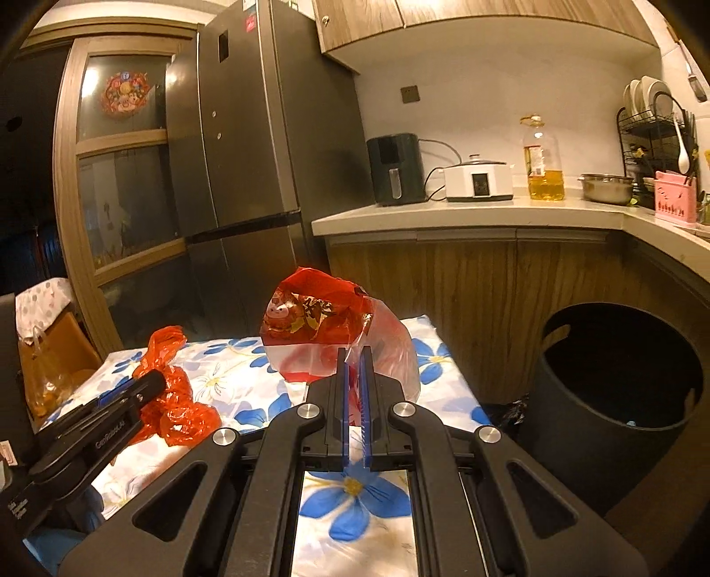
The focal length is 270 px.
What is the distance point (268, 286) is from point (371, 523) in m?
0.864

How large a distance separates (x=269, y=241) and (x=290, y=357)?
2.540 feet

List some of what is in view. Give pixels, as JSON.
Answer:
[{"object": "round dark bin", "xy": [617, 377]}, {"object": "red-and-clear printed plastic wrapper", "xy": [324, 337]}]

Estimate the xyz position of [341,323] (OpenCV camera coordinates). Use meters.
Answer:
(-0.006, 0.016, 0.134)

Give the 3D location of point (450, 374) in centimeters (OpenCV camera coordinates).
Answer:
(12.5, 10.8, 32.8)

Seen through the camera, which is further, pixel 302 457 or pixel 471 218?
pixel 471 218

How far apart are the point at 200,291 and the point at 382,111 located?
126.2 cm

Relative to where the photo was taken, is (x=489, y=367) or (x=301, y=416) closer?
(x=301, y=416)

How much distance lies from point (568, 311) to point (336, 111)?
1122 millimetres

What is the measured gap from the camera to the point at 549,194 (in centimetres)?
78.2

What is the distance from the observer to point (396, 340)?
141mm

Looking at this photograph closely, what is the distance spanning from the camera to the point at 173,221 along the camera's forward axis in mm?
1163

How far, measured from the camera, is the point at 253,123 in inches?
27.96

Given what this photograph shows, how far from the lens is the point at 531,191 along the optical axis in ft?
2.759

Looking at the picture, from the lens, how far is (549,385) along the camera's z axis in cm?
17.6

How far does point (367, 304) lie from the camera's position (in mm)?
135

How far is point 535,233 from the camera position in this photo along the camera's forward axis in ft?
1.989

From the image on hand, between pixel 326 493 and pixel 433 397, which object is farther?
pixel 433 397
